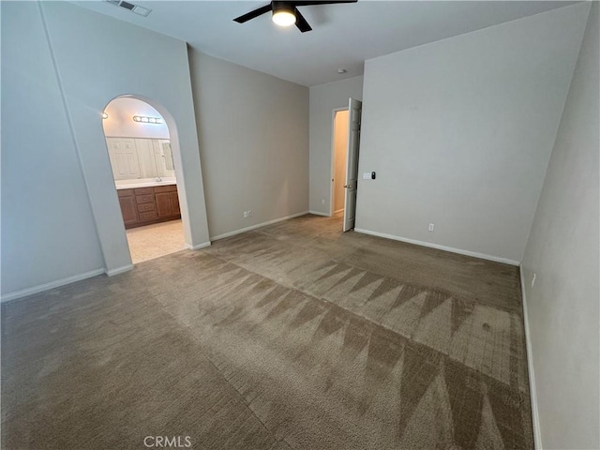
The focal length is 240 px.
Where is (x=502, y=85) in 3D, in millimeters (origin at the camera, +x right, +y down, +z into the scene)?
(2427, -1672, 2877)

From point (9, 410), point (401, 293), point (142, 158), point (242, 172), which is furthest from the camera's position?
point (142, 158)

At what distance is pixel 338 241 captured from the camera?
162 inches

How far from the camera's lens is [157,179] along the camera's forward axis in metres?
5.32

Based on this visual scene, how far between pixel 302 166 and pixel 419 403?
488 centimetres

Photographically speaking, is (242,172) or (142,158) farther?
(142,158)

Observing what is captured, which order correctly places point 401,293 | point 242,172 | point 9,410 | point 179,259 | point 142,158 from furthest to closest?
point 142,158 > point 242,172 > point 179,259 > point 401,293 > point 9,410

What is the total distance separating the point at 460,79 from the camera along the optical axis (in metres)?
3.11

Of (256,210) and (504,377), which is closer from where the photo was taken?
(504,377)

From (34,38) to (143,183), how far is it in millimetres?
2974

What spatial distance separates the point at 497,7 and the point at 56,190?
16.4 ft

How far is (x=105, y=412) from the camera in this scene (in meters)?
1.42

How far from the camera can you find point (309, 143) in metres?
5.66

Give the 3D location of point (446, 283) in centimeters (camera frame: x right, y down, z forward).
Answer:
(169, 68, 276)

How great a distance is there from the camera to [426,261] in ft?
10.9

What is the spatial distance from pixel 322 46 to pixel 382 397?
12.9ft

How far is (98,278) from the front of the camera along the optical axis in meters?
2.92

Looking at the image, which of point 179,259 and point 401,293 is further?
point 179,259

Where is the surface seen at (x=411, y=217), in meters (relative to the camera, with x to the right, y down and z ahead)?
(1.82, -0.12, 3.92)

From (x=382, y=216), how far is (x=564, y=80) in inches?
101

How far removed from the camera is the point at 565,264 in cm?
146

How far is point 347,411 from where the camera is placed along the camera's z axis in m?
1.41

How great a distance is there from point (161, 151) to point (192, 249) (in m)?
3.01
